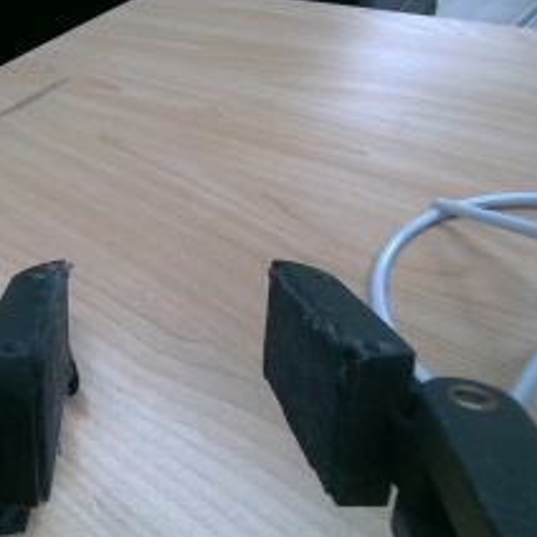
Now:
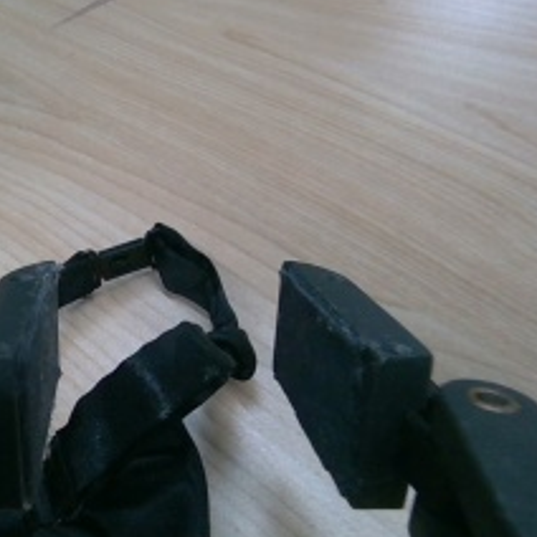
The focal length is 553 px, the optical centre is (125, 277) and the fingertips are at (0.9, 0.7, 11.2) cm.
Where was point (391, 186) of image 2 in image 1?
[201, 255]
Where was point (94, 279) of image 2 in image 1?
out of view
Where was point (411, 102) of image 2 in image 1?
[227, 192]
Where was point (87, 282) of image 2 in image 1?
out of view
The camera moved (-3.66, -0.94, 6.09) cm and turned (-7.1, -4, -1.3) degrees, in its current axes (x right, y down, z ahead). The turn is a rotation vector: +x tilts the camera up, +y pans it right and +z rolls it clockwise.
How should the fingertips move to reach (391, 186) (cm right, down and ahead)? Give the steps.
In image 1: (201, 255)
Lens distortion: small
Without the rotation = (201, 255) rotated by (7.1, 4, 1.3) degrees = (243, 187)
Shift in x = 243 - 391 = -148 px
Pixels from centre = 243 - 125 = 118 px
Depth = (focal length * move right - pixels from centre * move ahead) / shift = (553 * (-3.66) - 118 * 6.09) / (-148) = (-2023.98 - 718.62) / (-148) = -2742.6 / (-148) = 18.5 cm
Right of the camera = (x - centre x) * depth / focal length = (391 - 125) * 18.5 / 553 = 8.9 cm
Down from the camera = (y - centre y) * depth / focal length = (186 - 277) * 18.5 / 553 = -3.0 cm
Offset = (right, down, depth) - fingertips = (8.9, -3.0, 18.5) - (0.9, 0.7, 11.2) = (8.0, -3.7, 7.3) cm
Would the fingertips close on that exact spot? no
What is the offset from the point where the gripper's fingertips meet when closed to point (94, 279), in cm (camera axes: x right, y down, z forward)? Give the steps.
In image 1: out of view, so can't triangulate
Estimated depth ≈ 17.3 cm
Right of the camera = (x - centre x) * depth / focal length = (94 - 125) * 17.3 / 553 = -1.0 cm
Down from the camera = (y - centre y) * depth / focal length = (279 - 277) * 17.3 / 553 = 0.1 cm
Offset = (right, down, depth) - fingertips = (-1.0, 0.1, 17.3) - (0.9, 0.7, 11.2) = (-1.9, -0.6, 6.1) cm
Would the fingertips close on that exact spot? no
